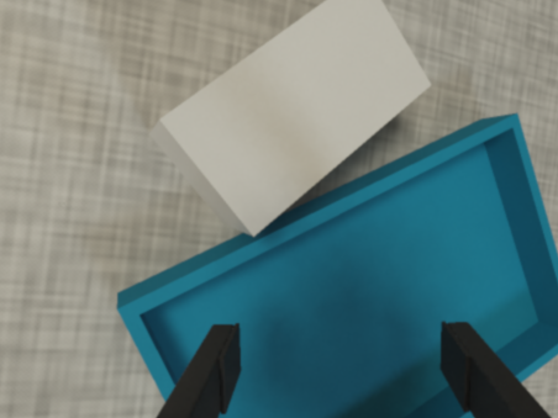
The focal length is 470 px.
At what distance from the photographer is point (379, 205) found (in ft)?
0.763

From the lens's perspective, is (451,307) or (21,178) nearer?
(21,178)

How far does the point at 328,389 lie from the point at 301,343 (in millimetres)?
29

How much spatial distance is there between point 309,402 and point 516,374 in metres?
0.112

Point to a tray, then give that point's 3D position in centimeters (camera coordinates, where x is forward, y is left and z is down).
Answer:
[372,290], at (23.4, -4.7, 4.1)

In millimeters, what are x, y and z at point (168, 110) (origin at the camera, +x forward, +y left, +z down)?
(201, 46, -42)

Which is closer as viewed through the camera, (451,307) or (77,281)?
(77,281)

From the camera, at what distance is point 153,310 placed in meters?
0.201

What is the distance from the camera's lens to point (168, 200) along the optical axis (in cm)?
20.3

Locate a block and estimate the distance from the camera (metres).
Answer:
(293,109), 0.163 metres

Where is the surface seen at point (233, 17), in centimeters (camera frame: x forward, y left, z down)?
(20.7, 2.0, -8.4)

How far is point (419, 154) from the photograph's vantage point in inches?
8.88

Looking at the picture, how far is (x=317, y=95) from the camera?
0.165 meters

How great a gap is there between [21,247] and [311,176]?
0.115 meters

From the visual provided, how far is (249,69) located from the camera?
6.19 inches

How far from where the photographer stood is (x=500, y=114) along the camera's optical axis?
0.844ft

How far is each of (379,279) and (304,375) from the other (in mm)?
60

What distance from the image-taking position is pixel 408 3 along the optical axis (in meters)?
0.234
